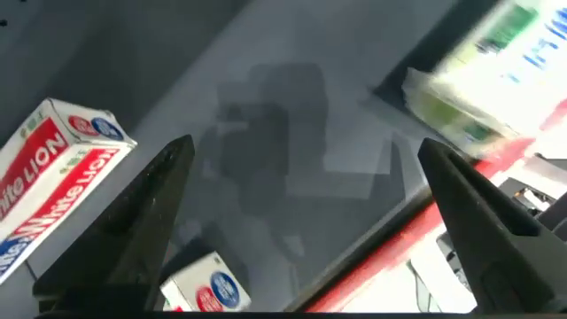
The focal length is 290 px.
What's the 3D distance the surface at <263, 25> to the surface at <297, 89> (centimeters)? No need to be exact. 4
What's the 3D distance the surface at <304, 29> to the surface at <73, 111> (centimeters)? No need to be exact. 14
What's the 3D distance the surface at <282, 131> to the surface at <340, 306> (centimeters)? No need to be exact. 10
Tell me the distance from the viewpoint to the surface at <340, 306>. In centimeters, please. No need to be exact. 16
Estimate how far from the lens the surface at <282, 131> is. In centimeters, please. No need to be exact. 16
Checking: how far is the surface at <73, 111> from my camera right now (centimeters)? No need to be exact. 16
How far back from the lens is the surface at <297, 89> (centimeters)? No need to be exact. 16
